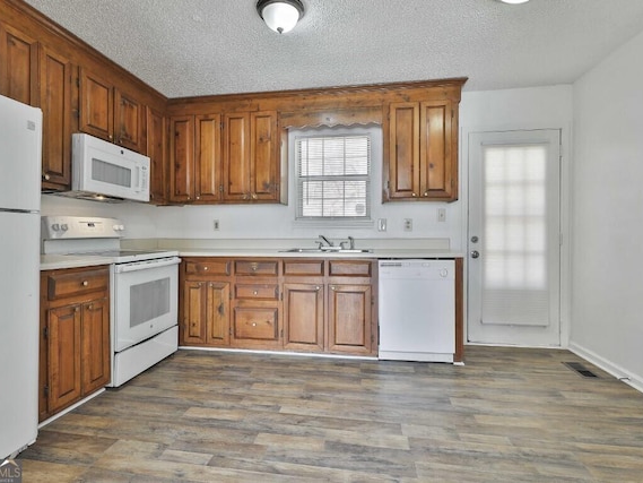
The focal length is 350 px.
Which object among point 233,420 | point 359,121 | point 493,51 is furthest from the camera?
point 359,121

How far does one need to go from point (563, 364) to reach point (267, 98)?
347 cm

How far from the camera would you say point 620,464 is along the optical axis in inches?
65.0

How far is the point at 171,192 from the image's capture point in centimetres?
351

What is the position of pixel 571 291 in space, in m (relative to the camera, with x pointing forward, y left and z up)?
(3.33, -2.31, -0.46)

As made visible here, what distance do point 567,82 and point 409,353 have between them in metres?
2.85

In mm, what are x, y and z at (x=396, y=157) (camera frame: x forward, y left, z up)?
(3219, -676, 761)

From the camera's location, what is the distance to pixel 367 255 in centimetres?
298

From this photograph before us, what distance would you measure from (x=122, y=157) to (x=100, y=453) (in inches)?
81.0

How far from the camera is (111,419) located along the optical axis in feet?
6.51

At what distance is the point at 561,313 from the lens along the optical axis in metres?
3.36

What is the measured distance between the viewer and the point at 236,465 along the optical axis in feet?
5.27

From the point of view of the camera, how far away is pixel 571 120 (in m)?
3.32

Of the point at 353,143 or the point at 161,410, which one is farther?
the point at 353,143

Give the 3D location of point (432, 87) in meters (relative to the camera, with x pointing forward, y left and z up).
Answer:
(3.15, -0.98, 1.36)

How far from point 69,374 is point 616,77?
168 inches

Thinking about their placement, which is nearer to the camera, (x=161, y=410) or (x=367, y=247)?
(x=161, y=410)

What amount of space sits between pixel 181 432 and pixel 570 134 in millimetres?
3931

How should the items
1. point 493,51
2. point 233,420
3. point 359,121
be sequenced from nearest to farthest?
point 233,420, point 493,51, point 359,121

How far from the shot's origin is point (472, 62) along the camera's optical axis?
2.83m

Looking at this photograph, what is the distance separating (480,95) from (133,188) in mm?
3295

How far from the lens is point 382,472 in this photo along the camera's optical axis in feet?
5.15
